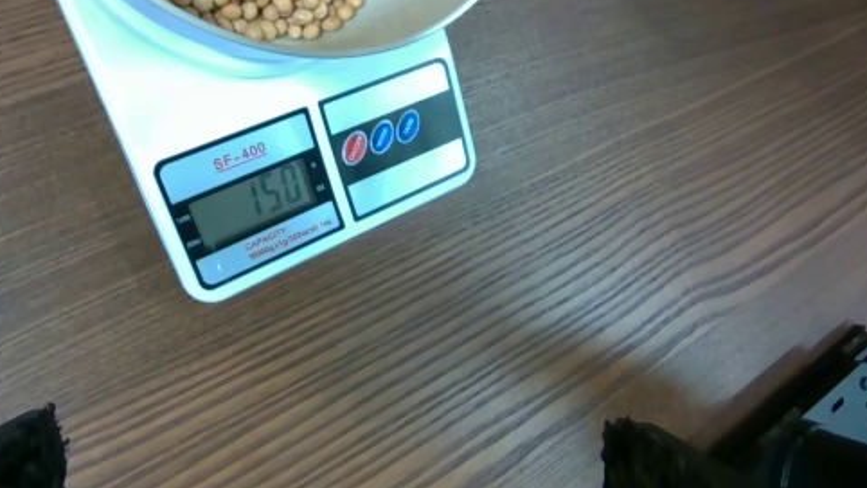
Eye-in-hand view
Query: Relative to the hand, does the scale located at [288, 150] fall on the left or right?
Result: Left
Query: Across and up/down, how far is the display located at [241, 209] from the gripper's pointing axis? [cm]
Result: Left: 4.3 centimeters, down: 2.2 centimeters
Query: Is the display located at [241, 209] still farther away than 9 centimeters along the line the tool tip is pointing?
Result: Yes
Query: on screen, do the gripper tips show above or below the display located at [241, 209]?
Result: Below
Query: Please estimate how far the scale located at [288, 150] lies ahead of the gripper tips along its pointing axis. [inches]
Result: Around 6.5 inches
